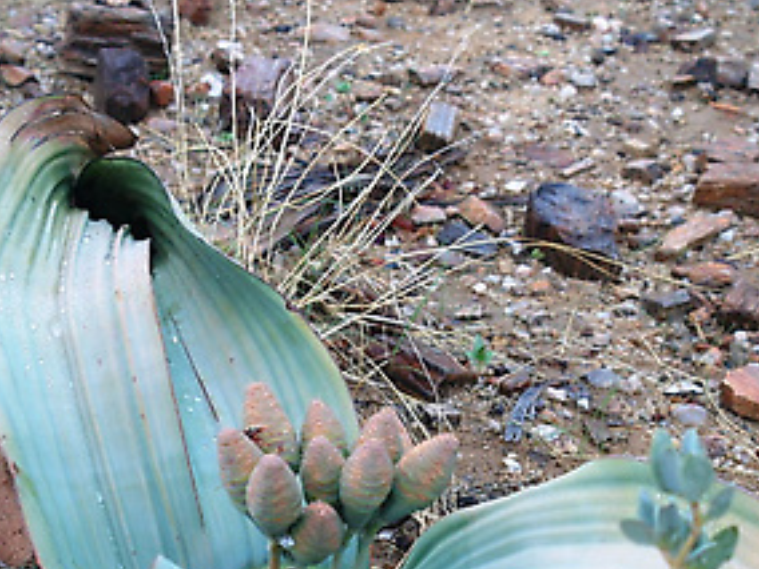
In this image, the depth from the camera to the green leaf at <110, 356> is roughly 95.3 centimetres.
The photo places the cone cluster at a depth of 84.5 centimetres.
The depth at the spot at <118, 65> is 145.6 centimetres.
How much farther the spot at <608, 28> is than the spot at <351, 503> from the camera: 76.8 centimetres.
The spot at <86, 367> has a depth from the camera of 94.8 centimetres.
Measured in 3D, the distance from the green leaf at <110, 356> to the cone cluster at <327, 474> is 17.3 centimetres.
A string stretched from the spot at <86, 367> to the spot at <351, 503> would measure 18.6 centimetres.
